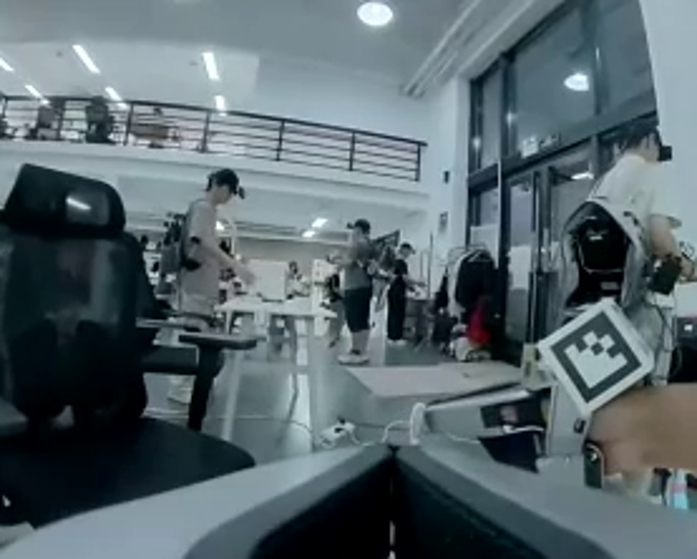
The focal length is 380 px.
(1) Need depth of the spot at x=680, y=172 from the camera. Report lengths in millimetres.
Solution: About 2055mm.
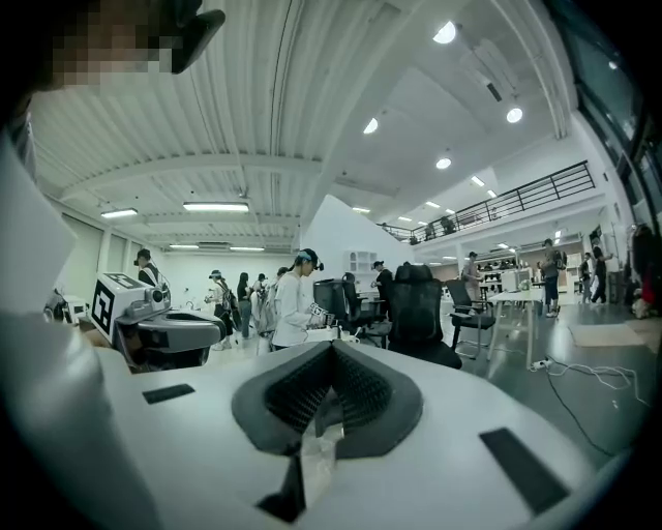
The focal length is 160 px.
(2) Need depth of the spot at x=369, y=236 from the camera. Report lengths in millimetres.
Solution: About 4506mm.
